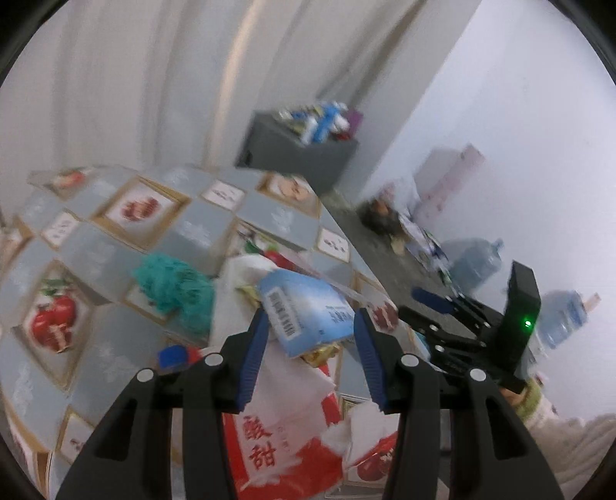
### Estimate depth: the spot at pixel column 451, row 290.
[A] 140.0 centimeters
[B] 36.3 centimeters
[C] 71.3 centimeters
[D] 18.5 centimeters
[A] 140.0 centimeters

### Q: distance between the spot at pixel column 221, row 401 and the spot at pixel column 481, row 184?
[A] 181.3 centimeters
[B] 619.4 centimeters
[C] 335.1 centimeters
[A] 181.3 centimeters

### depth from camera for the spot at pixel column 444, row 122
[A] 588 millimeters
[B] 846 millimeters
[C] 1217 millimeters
[C] 1217 millimeters

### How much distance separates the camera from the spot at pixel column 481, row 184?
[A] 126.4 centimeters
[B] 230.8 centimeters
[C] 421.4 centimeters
[A] 126.4 centimeters

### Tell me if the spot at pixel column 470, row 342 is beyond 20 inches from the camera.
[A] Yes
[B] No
[B] No

